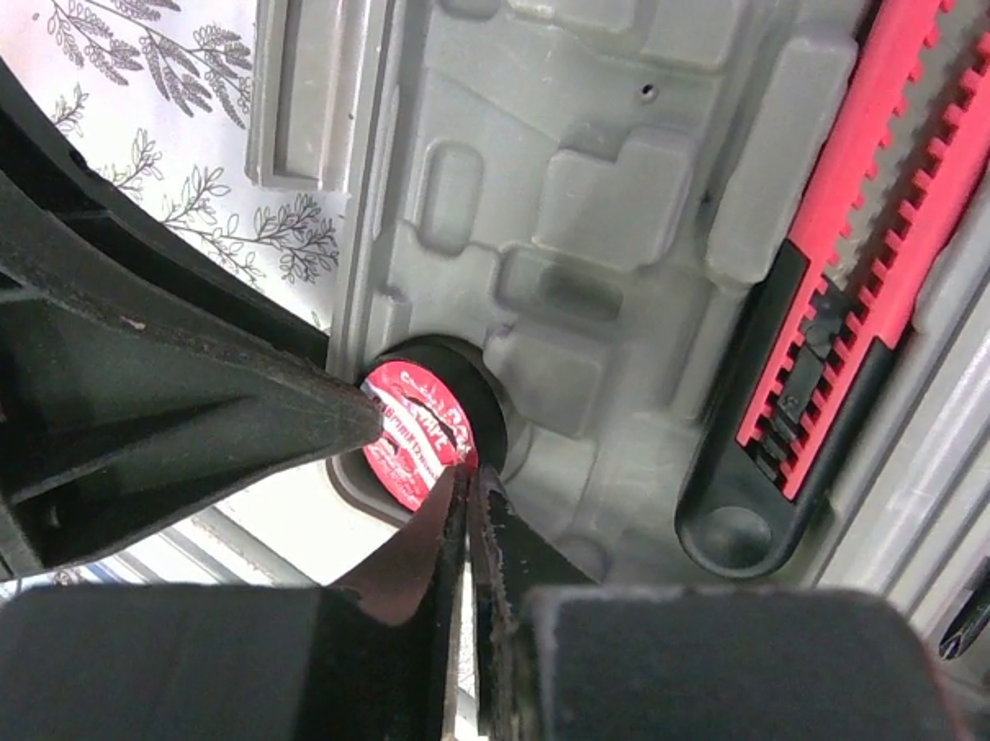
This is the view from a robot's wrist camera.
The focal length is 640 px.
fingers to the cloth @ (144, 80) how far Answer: It's 14.7 centimeters.
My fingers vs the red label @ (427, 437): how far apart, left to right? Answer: Roughly 1.0 centimeters to the left for the red label @ (427, 437).
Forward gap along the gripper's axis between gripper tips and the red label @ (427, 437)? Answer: 0.7 centimeters more.
